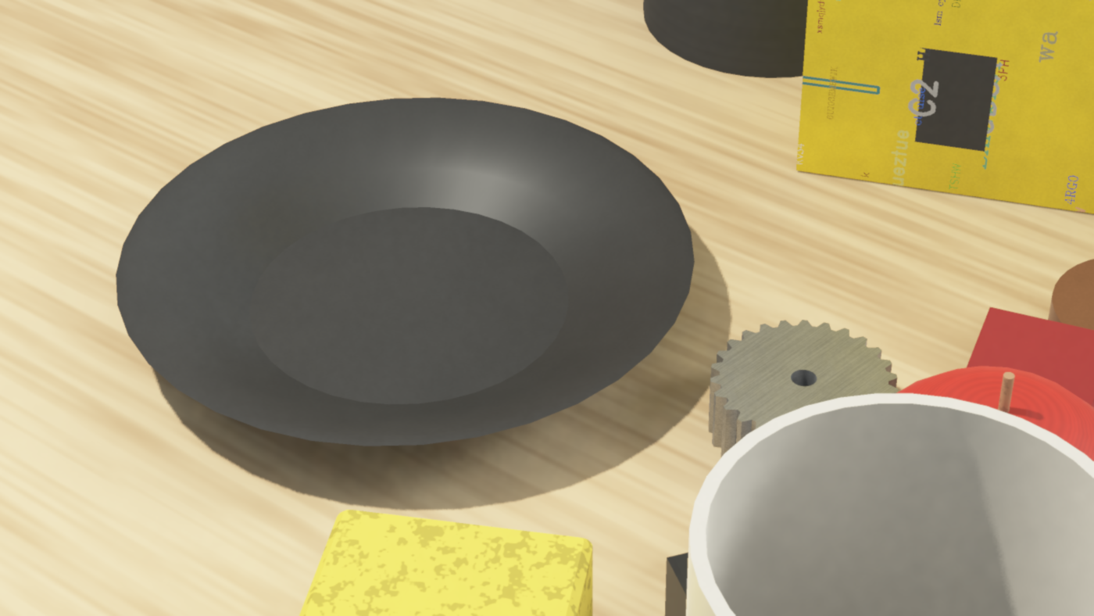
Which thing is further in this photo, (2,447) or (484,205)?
(484,205)

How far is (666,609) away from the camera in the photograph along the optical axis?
501 mm

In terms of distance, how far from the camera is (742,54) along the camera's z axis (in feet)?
2.313

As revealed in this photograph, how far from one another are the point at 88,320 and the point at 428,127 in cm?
12.4

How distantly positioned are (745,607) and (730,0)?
309mm

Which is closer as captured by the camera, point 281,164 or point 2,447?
point 2,447

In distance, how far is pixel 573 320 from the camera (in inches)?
23.57

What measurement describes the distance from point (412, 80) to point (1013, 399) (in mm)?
296

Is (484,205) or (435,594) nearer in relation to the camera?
(435,594)

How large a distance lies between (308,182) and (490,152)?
0.188ft

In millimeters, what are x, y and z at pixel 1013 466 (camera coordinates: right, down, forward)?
(93, 31, 414)

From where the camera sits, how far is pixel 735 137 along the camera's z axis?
681mm

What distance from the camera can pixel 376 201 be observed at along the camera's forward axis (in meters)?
0.646

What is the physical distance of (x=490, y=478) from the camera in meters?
0.555

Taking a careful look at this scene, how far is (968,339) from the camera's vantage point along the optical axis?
59.8cm

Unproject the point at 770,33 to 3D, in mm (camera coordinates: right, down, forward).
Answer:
(75, -92, 698)

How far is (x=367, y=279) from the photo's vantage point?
61.7 centimetres
